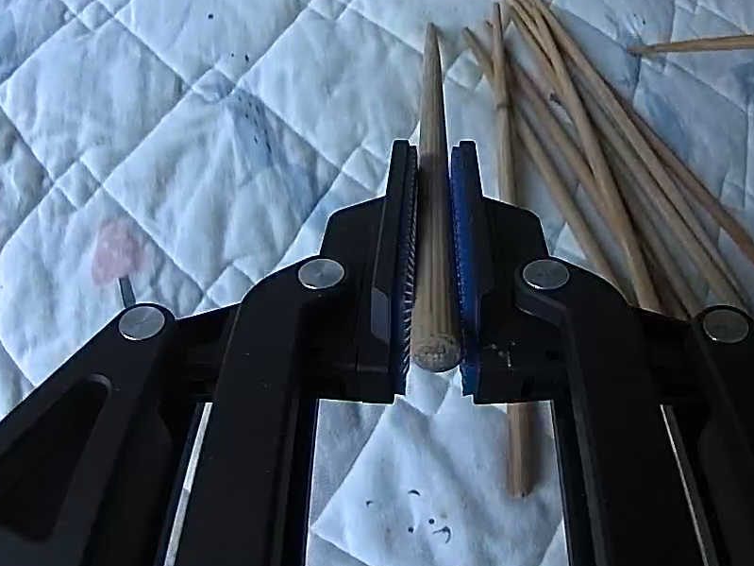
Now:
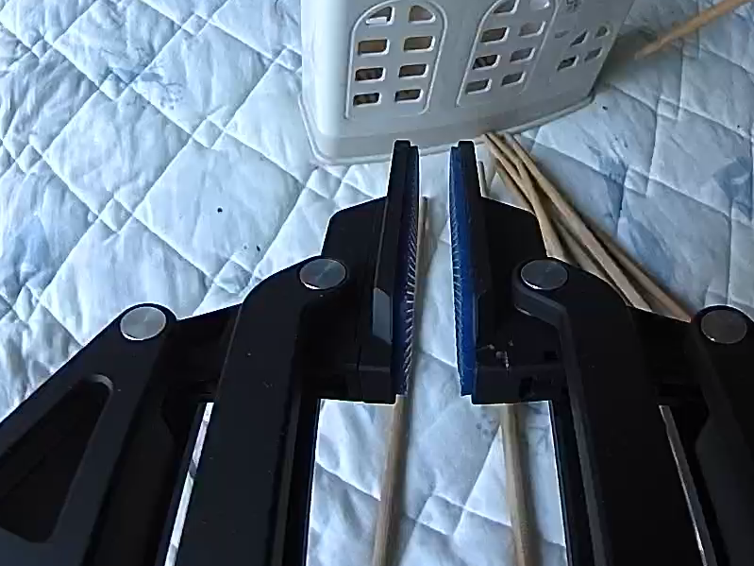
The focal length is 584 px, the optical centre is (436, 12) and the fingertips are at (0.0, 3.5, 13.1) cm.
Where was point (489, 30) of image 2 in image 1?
out of view
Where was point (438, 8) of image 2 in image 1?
out of view
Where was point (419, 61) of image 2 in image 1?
out of view
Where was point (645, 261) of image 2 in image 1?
[662, 132]
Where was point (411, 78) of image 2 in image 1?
out of view
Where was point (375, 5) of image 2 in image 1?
out of view
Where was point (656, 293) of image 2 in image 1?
[676, 165]
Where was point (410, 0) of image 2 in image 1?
out of view
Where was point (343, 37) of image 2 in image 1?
out of view
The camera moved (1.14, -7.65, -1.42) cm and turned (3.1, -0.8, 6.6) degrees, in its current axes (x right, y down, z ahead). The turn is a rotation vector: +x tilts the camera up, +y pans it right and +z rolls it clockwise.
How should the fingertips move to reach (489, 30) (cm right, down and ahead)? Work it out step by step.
In image 1: out of view, so can't triangulate
Estimated depth ~ 28.4 cm
Right of the camera = (x - centre x) * depth / focal length = (489 - 436) * 28.4 / 584 = 2.6 cm
Down from the camera = (y - centre y) * depth / focal length = (30 - 12) * 28.4 / 584 = 0.9 cm
From the fingertips = (right, down, depth) - fingertips = (2.6, 0.9, 28.4) - (0.0, 3.5, 13.1) = (2.6, -2.6, 15.3) cm
Between the fingers? no
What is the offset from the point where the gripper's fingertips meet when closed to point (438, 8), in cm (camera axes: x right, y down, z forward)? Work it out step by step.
In image 1: out of view, so can't triangulate
Estimated depth ~ 26.1 cm
Right of the camera = (x - centre x) * depth / focal length = (438 - 436) * 26.1 / 584 = 0.1 cm
Down from the camera = (y - centre y) * depth / focal length = (8 - 12) * 26.1 / 584 = -0.2 cm
From the fingertips = (right, down, depth) - fingertips = (0.1, -0.2, 26.1) - (0.0, 3.5, 13.1) = (0.1, -3.7, 13.0) cm
Between the fingers? no
